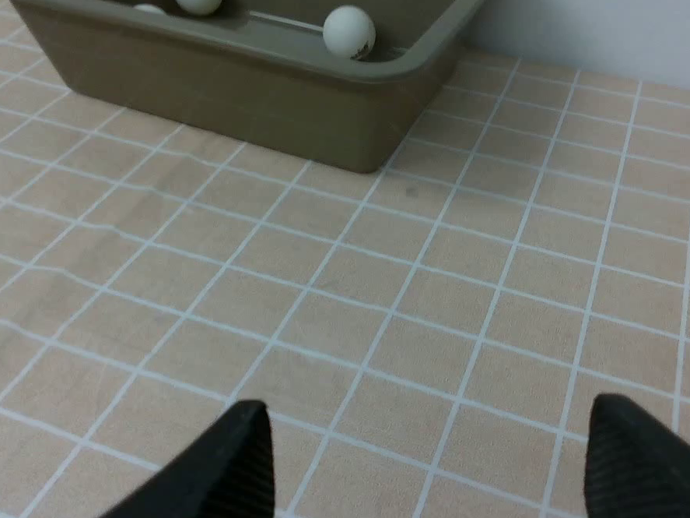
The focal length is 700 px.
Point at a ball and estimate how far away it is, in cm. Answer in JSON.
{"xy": [350, 31], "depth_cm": 53.2}
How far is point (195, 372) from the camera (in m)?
0.332
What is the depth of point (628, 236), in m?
0.419
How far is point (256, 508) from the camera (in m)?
0.106
